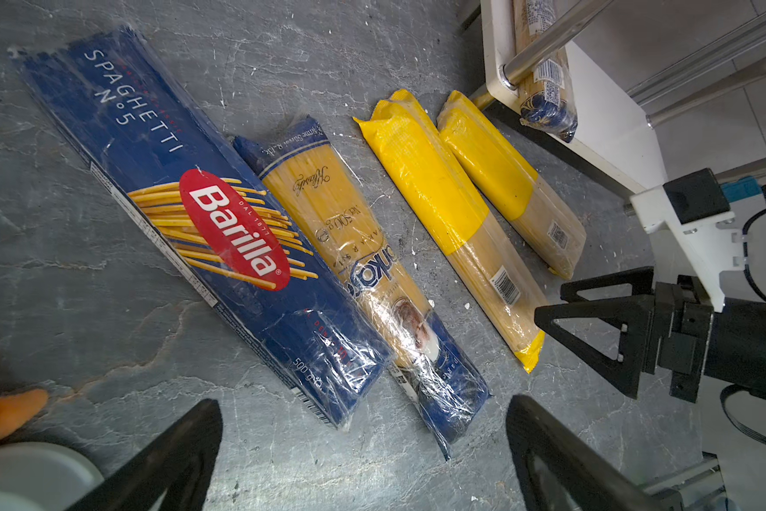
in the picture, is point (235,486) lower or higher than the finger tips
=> lower
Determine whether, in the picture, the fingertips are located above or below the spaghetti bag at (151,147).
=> below
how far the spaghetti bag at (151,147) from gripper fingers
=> 17.4 centimetres
